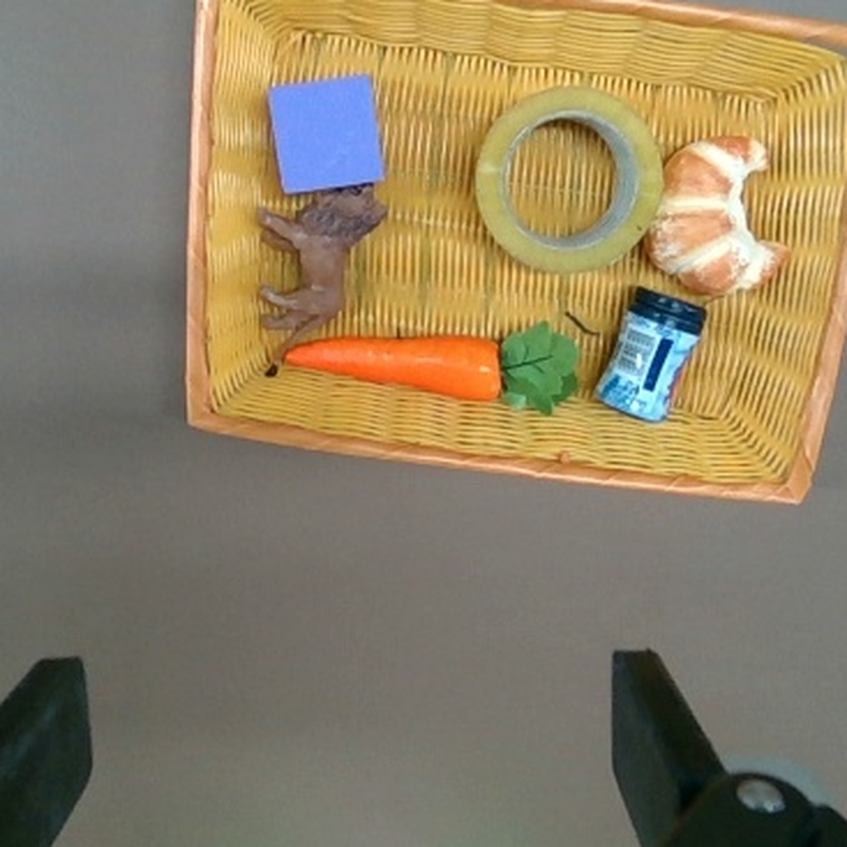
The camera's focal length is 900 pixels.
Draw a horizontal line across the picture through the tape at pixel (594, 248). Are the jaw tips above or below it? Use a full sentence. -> The jaw tips appear below the tape at pixel (594, 248) in the picture.
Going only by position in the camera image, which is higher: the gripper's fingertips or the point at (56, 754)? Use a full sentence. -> The gripper's fingertips are higher in the camera image.
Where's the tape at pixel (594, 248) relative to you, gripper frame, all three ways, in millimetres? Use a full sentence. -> Measured from the fingertips in the gripper frame, the tape at pixel (594, 248) lies 125 mm right, 73 mm up and 389 mm forward.
